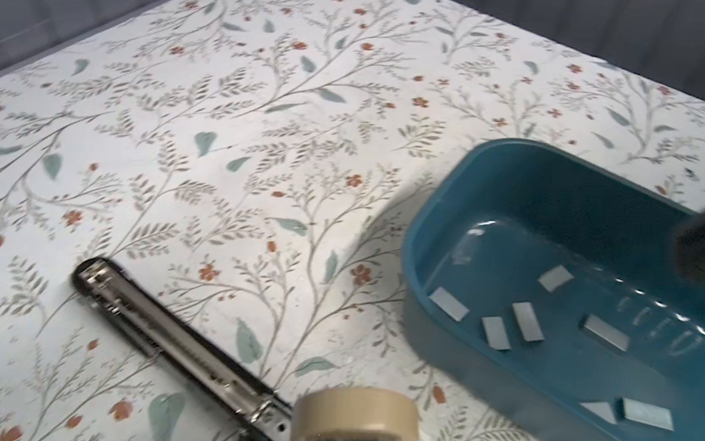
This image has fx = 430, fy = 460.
Input: Now find how far pixel (636, 289) is from the staples near (524, 320). (in cm)
Output: 9.5
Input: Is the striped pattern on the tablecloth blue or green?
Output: The tablecloth isn't striped; it has a pattern of flowers, leaves and branches on white.
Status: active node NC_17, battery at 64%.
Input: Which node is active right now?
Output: NC_17
Input: At what distance from the camera does pixel (443, 232) appear in cm?
Output: 29.9
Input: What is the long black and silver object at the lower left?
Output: It looks like an open stapler
Input: Figure out the depth difference between pixel (459, 40) and the closer pixel (375, 274)
(in cm)
Output: 22.3
Input: Along the optical axis, what's the offset from pixel (156, 329) to the staples near (524, 320) in cm?
Output: 4.3
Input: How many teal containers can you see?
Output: Just one
